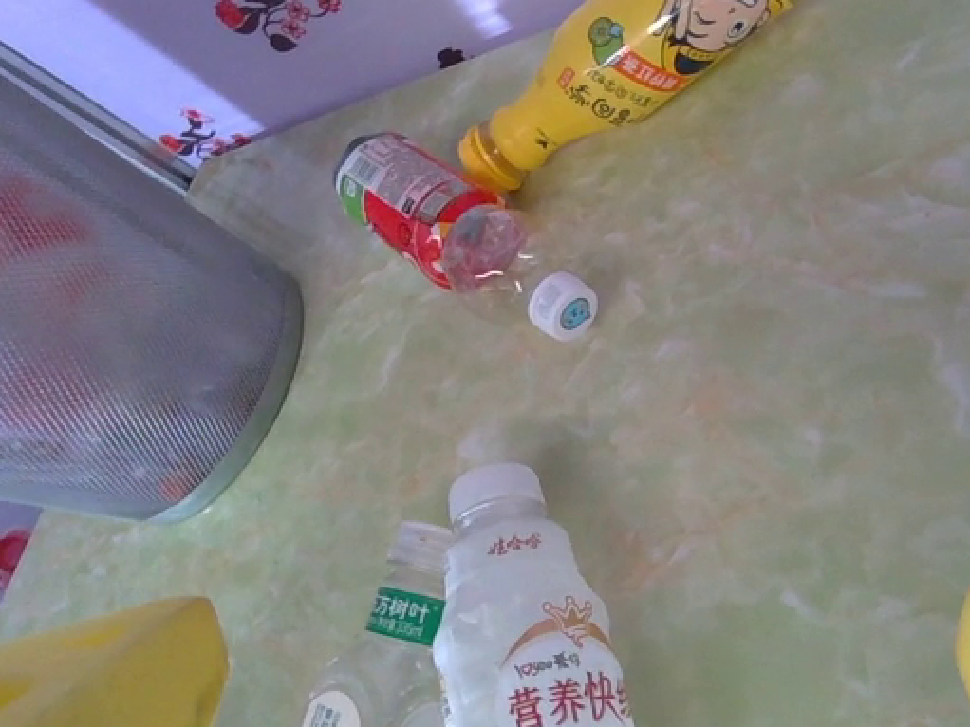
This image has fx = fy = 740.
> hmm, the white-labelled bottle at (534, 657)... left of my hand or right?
left
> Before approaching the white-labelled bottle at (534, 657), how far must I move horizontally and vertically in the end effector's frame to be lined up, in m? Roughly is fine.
0.02 metres to the left; 0.13 metres down
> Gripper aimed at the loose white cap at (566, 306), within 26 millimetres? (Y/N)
N
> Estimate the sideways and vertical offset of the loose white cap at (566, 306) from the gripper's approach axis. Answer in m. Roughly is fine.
0.01 metres to the left; 0.06 metres down
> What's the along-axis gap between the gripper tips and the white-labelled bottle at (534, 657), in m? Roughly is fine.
0.11 metres
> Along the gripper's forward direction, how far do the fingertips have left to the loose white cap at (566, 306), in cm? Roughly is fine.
25 centimetres
